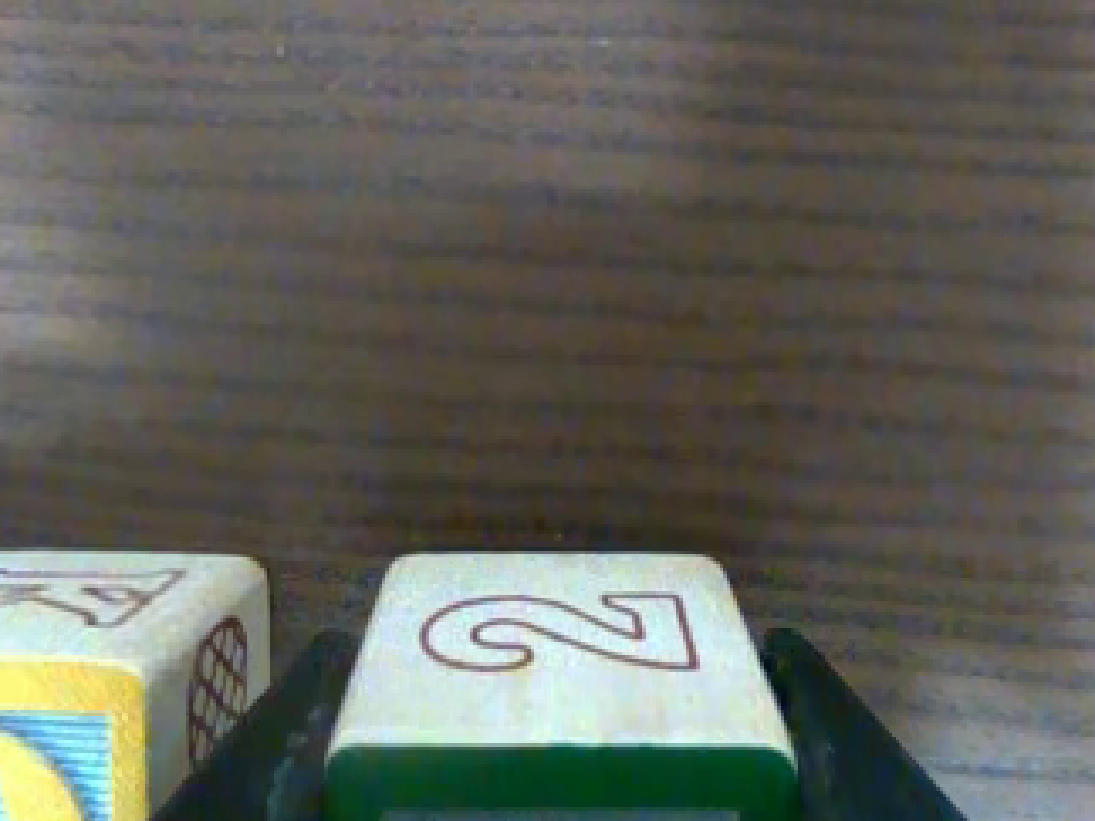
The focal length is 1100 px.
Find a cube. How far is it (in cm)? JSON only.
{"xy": [555, 751], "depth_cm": 6.9}
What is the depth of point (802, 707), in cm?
8.1
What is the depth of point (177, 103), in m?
0.107
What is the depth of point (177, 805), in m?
0.066
